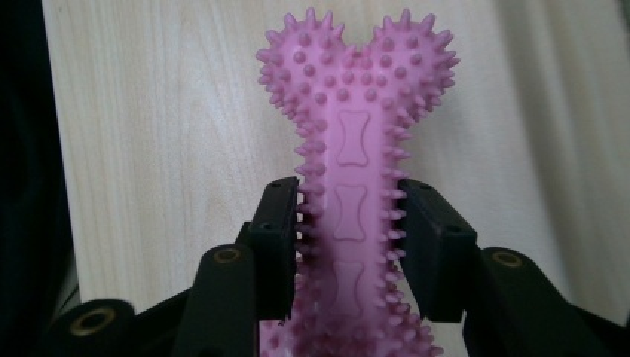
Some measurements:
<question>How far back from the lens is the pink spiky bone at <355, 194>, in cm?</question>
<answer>About 7.5 centimetres.</answer>
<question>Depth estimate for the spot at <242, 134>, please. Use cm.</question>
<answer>About 14.0 centimetres.</answer>
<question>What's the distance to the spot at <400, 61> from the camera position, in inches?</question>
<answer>About 3.0 inches.</answer>
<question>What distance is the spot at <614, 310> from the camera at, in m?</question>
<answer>About 0.121 metres.</answer>
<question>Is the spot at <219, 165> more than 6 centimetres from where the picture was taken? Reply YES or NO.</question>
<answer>YES.</answer>
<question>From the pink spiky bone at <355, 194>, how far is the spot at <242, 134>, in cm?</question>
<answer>About 8.1 centimetres.</answer>
